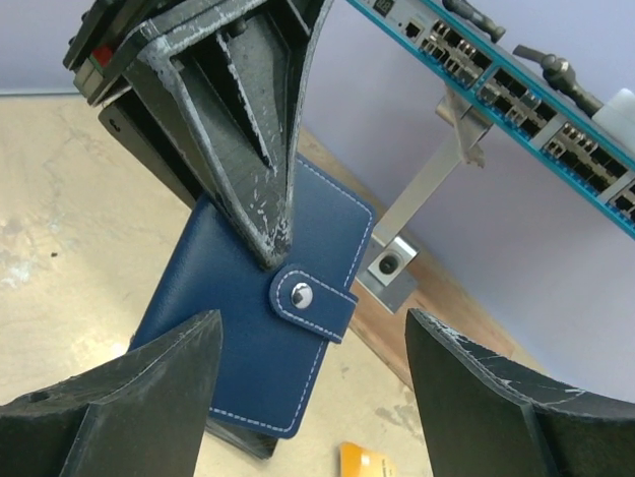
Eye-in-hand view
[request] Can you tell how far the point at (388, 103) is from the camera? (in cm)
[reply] 74.1
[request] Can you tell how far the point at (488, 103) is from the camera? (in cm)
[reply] 36.7
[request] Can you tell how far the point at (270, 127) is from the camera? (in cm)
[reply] 16.2
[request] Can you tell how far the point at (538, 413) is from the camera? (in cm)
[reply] 6.2
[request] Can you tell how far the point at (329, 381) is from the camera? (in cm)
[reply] 46.4
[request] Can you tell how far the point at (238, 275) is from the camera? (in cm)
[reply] 15.8
